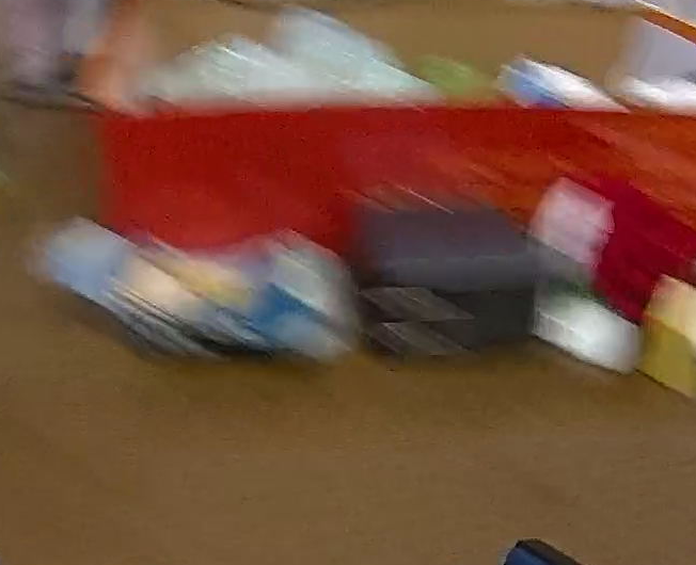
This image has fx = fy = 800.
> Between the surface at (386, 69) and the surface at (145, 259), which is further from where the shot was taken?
the surface at (386, 69)
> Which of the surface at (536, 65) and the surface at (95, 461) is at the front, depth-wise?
the surface at (95, 461)
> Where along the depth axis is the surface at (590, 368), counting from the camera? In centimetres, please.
about 25.7cm
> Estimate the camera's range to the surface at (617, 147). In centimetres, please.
about 28.2cm
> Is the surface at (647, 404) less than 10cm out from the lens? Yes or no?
no
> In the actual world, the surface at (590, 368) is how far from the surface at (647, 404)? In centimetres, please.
about 2.4cm
